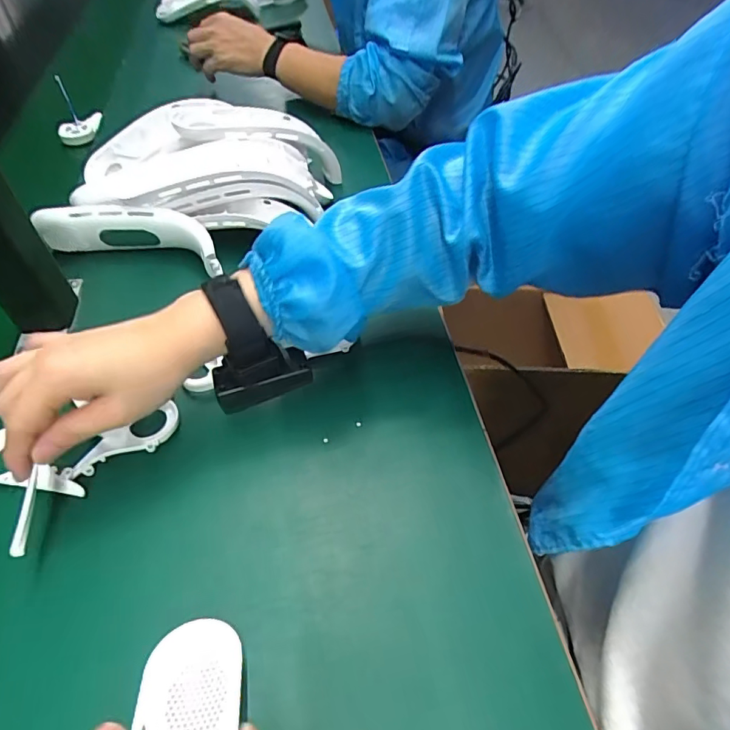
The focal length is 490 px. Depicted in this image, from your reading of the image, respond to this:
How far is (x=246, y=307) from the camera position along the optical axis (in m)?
0.31

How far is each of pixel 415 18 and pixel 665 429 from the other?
0.64 metres

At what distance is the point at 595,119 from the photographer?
0.26m

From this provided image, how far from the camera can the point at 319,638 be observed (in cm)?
29.9

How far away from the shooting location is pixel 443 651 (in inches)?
11.80

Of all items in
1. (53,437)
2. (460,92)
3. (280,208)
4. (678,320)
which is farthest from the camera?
(460,92)

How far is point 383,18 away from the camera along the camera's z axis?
0.64 meters

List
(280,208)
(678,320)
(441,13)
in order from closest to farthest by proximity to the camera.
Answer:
(678,320) < (280,208) < (441,13)

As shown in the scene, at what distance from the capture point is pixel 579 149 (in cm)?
26.3

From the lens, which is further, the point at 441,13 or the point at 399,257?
the point at 441,13

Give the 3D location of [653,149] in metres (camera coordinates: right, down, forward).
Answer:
(0.145, -0.108, 0.244)

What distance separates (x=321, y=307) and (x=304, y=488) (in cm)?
13.6

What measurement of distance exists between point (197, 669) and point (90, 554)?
0.391ft

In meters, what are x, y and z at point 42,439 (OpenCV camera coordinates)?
(-0.190, 0.044, 0.285)

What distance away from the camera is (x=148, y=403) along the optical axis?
0.31 metres

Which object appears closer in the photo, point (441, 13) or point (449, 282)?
point (449, 282)

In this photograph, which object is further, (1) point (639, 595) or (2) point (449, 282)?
(2) point (449, 282)

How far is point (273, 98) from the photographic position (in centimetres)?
80.5

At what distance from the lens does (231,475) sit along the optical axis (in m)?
0.36

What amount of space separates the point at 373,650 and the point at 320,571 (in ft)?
0.19

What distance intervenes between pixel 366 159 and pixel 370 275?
54.0 centimetres

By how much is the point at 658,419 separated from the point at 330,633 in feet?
0.74

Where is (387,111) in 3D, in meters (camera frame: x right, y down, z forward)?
(0.033, -0.368, 0.705)
